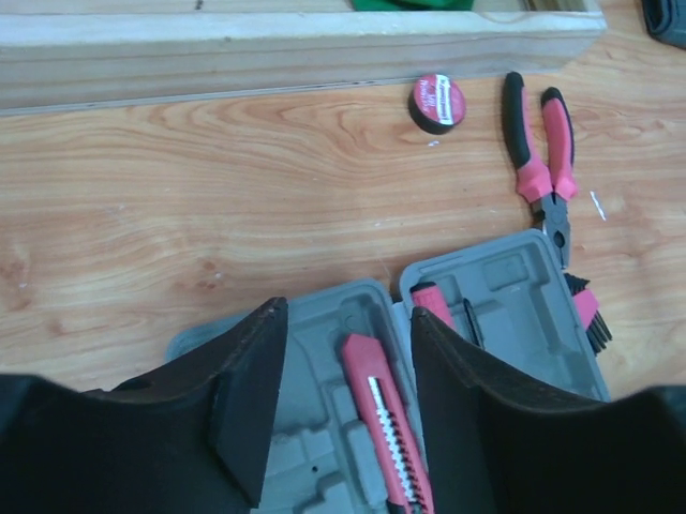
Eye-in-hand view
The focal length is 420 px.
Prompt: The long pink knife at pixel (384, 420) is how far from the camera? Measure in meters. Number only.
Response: 0.227

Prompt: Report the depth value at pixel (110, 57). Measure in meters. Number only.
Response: 0.200

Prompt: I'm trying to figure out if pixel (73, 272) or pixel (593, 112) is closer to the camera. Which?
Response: pixel (73, 272)

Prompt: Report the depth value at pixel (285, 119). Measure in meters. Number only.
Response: 0.270

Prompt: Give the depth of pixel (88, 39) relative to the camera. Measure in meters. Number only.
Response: 0.188

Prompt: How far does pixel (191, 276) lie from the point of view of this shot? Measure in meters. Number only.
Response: 0.229

